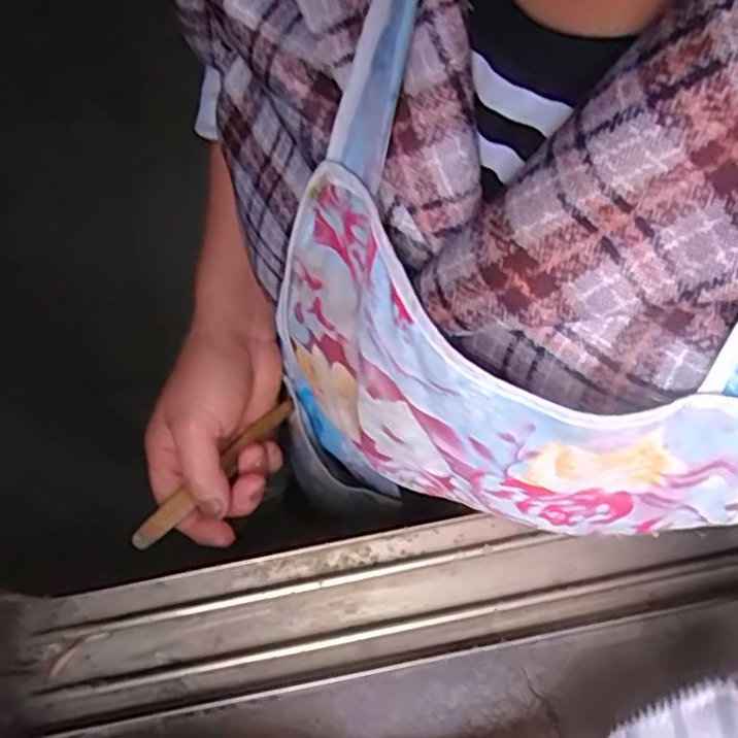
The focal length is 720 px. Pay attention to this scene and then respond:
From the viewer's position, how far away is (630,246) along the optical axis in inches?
7.53

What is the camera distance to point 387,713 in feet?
1.214

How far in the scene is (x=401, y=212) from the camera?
249 mm

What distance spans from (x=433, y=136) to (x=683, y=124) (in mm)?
82

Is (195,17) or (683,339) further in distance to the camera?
(195,17)

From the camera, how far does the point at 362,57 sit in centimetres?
21.9

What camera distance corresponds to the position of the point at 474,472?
271 mm

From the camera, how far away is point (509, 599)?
367mm

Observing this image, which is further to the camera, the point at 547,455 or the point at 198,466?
the point at 198,466

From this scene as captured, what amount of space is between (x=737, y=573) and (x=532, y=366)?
0.207 metres

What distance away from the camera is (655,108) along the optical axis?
16.1 centimetres

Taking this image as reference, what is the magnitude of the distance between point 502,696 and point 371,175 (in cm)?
27.6

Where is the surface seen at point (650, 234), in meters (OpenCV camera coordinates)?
(0.074, -0.035, 0.188)

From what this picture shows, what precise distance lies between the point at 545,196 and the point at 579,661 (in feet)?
0.909

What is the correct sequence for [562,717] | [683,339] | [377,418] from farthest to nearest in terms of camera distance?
[562,717], [377,418], [683,339]

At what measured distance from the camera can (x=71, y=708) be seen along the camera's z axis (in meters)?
0.362

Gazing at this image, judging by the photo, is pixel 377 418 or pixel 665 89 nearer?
pixel 665 89

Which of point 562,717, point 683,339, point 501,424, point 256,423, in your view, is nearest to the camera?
point 683,339

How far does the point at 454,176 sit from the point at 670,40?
8.0 cm

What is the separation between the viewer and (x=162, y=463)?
1.427 ft

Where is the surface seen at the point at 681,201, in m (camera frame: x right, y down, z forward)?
(0.079, -0.042, 0.181)

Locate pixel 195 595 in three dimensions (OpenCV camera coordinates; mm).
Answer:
(-92, 120, 380)
